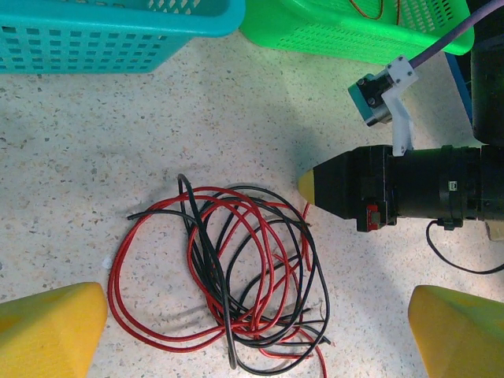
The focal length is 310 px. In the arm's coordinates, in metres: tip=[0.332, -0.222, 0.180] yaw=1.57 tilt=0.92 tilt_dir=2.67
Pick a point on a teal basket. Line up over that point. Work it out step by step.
Teal basket: at (48, 35)
Going straight down, the gripper lands at: (143, 293)
Error right in the picture ≈ -0.084 m
Error up in the picture ≈ 0.143 m
Picture right, in the arm's axes = (cos(yaw), sin(yaw)) = (cos(1.57), sin(1.57)) = (0.001, 1.000)
Picture up, in the arm's axes = (-sin(yaw), cos(yaw)) = (-1.000, 0.001)
Move = error right × picture right + error up × picture up = -0.084 × (0.001, 1.000) + 0.143 × (-1.000, 0.001) = (-0.143, -0.084) m
Target = tip + move = (0.332, -0.222) + (-0.143, -0.084) = (0.189, -0.306) m
Length of the move = √((-0.143)² + (-0.084)²) = 0.166 m
Already lined up (within 0.02 m)? 0.166 ≥ 0.02, so no
